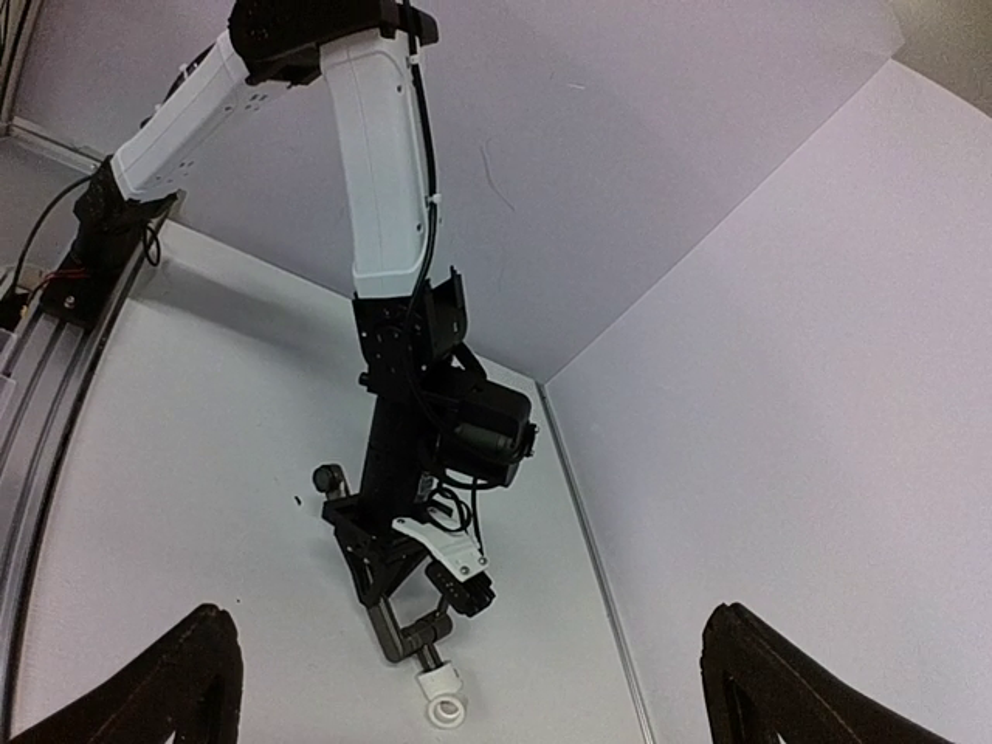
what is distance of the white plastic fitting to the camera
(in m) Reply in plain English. Seen from the camera, the white plastic fitting lies at a depth of 0.450 m.
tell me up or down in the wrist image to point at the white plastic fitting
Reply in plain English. To line up on the white plastic fitting, the camera view shows the gripper should go down.
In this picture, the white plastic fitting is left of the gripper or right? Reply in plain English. Relative to the gripper, the white plastic fitting is on the left.
